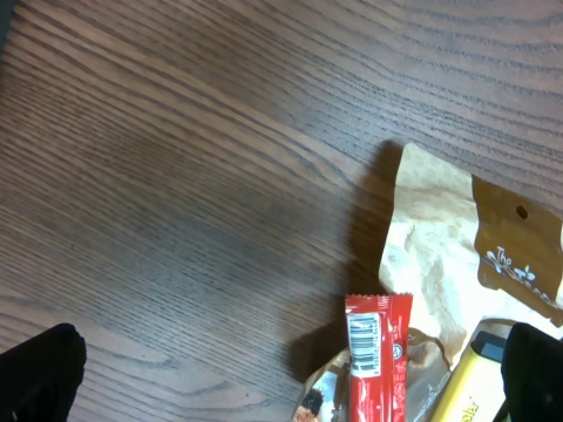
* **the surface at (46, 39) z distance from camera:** 19.9 centimetres
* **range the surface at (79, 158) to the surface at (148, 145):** 4.0 centimetres
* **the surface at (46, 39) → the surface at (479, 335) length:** 26.9 centimetres
